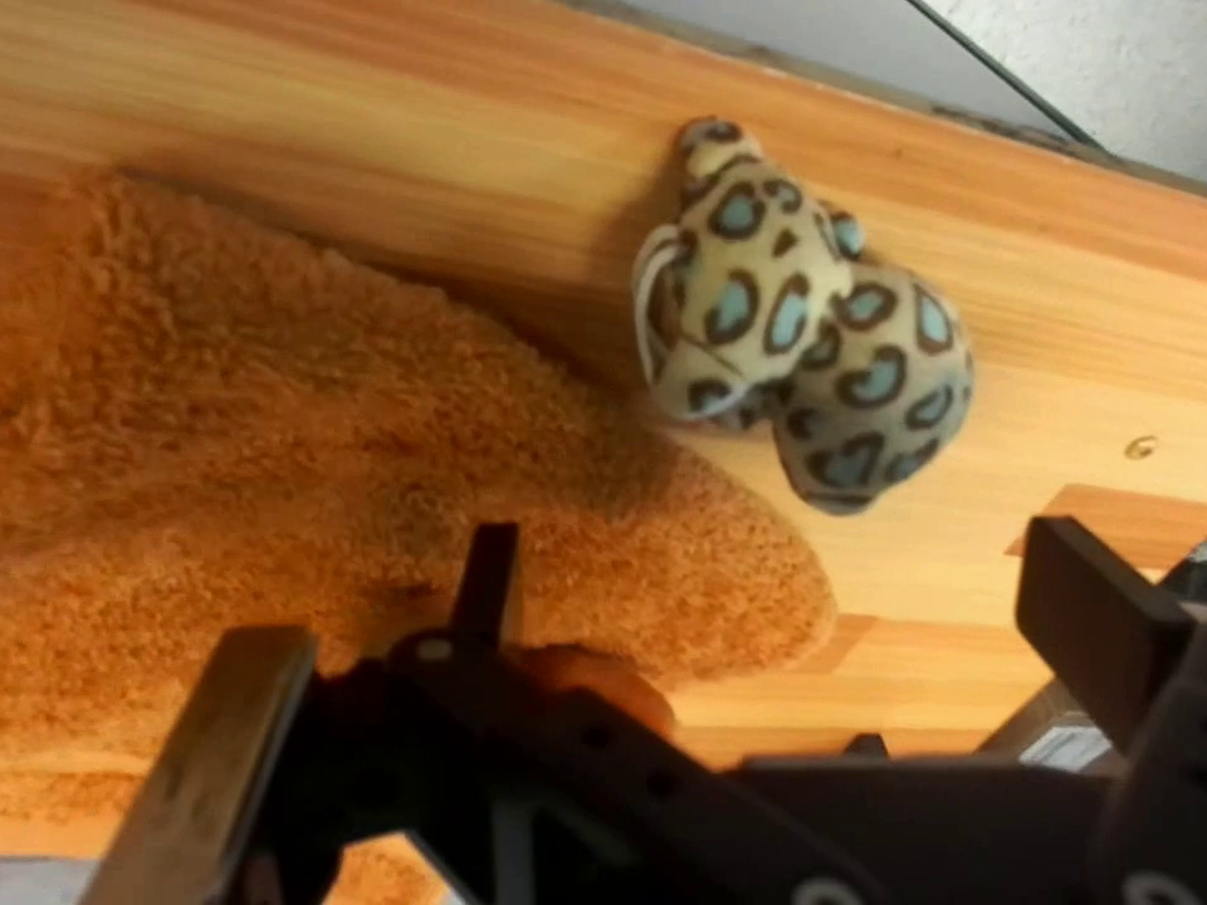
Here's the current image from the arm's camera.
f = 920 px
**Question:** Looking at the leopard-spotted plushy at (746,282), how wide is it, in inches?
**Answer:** The leopard-spotted plushy at (746,282): about 2.4 inches.

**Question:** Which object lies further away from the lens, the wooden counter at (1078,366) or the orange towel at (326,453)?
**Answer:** the wooden counter

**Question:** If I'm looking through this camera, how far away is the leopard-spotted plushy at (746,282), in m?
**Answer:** Roughly 0.141 metres.

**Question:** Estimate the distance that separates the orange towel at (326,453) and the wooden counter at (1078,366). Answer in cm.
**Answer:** It's about 16.4 centimetres.

